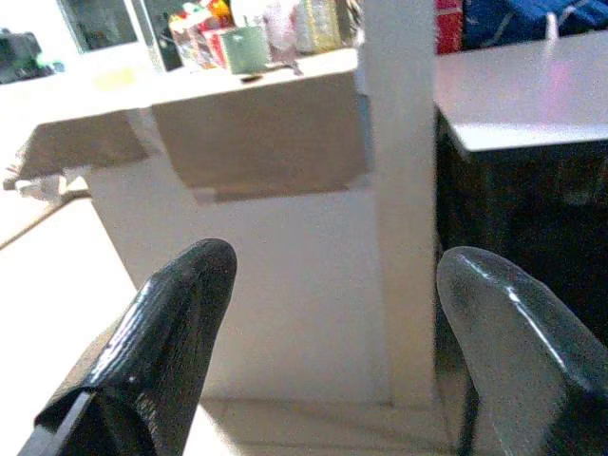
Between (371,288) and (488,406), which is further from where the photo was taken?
(371,288)

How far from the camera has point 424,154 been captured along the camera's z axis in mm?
602

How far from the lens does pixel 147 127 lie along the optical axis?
0.634 meters

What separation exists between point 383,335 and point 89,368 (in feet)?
2.726

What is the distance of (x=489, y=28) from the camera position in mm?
975

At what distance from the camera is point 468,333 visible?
90mm

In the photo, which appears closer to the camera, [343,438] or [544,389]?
[544,389]

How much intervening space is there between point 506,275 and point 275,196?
2.018 feet

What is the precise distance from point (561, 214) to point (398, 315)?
0.478m

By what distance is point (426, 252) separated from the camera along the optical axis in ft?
2.291

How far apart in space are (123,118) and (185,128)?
0.104 m

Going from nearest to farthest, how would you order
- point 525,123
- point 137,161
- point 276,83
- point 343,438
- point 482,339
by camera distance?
point 482,339 < point 525,123 < point 276,83 < point 137,161 < point 343,438

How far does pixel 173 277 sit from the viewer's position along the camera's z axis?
0.077m

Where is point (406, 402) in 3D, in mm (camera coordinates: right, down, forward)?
(237, 415, 914)

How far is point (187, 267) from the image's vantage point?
8.1 centimetres

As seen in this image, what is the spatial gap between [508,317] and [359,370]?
0.895 m

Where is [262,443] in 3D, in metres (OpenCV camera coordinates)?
(-0.101, 0.499, 0.890)

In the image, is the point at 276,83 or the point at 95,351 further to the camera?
the point at 276,83

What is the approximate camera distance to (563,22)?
925 mm

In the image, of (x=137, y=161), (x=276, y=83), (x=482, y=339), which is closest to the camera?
(x=482, y=339)

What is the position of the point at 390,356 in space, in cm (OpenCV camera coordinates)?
(18.8, 28.7, 85.9)

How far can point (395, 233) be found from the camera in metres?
0.687

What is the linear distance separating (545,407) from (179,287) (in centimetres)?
6.7
